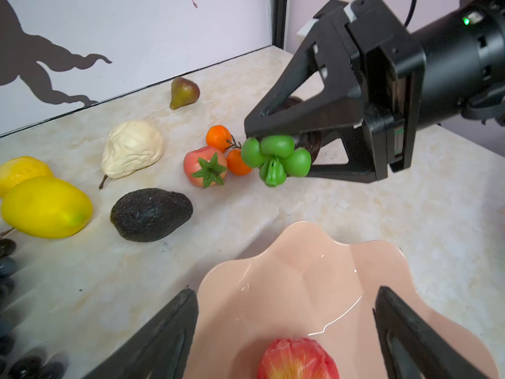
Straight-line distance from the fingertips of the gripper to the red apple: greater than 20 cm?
No.

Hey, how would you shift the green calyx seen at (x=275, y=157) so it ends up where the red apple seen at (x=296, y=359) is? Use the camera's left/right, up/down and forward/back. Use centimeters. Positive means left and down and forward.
[-1.5, 13.3, 0.2]

